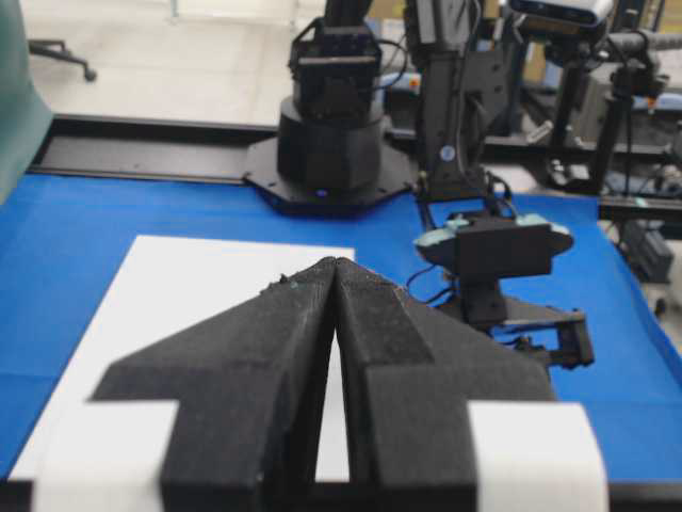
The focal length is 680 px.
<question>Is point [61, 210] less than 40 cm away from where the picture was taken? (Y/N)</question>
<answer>N</answer>
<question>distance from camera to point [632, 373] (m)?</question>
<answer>0.092 m</answer>
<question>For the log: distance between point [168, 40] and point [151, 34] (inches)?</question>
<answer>5.4 in</answer>
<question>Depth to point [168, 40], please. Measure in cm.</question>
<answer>378.5 cm</answer>
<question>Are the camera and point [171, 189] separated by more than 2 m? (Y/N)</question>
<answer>N</answer>
